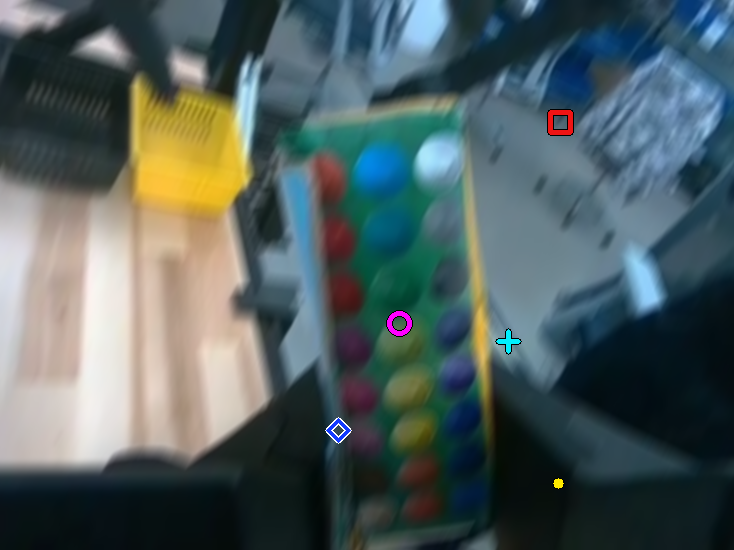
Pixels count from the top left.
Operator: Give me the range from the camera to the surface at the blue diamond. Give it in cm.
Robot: Roughly 7.4 centimetres from the viewpoint.
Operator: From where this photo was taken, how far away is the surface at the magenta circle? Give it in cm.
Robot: The depth is 7.4 centimetres.
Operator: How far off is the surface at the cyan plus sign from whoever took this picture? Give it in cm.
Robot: 216.0 centimetres.
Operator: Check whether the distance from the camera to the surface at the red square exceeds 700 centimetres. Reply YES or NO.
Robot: NO
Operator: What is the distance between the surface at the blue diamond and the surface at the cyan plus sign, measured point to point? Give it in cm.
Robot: They're about 219.3 centimetres apart.
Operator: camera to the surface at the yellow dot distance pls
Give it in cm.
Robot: I'd say 6.1 centimetres.
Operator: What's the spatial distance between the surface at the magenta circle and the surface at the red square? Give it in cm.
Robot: They're about 570.0 centimetres apart.
